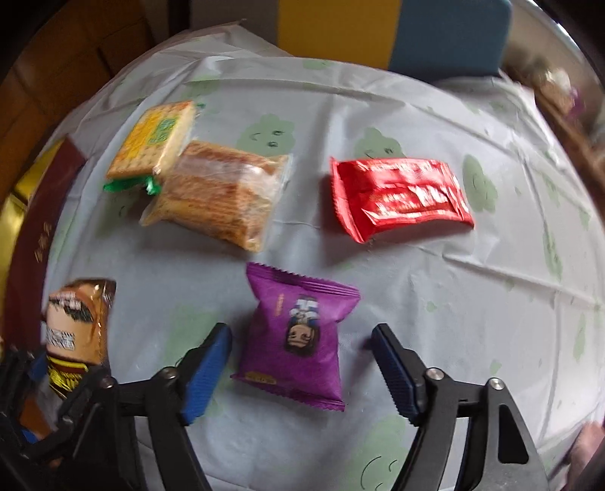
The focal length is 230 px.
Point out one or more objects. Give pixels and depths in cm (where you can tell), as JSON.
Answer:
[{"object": "red packet", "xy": [396, 196], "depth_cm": 13.3}, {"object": "purple snack packet", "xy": [302, 340], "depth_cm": 9.4}, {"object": "yellow-green cracker pack", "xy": [154, 139], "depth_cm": 12.6}, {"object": "clear cracker pack", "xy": [223, 196]}]

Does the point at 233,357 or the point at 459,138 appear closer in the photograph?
the point at 233,357

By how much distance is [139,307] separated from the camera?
12.1 centimetres

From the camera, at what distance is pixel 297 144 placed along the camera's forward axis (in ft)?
0.529

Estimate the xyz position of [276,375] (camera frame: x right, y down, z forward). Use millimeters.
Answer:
(-11, 50, 94)

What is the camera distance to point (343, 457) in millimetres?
93

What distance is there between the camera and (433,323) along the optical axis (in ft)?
0.393

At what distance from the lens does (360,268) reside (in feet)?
0.429

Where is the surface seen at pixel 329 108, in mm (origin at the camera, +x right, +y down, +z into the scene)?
(26, -142, 177)

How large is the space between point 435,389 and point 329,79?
0.279m

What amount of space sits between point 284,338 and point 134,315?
0.338ft

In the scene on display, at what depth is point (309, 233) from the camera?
0.450ft

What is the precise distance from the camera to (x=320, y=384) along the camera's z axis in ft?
0.298

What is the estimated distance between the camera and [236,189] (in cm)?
12.4

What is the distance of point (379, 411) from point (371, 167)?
14.9 centimetres

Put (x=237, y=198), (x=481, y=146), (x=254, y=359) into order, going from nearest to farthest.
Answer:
(x=254, y=359) < (x=237, y=198) < (x=481, y=146)

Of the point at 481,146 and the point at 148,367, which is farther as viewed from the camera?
the point at 481,146

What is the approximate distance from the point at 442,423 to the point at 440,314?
0.303 ft
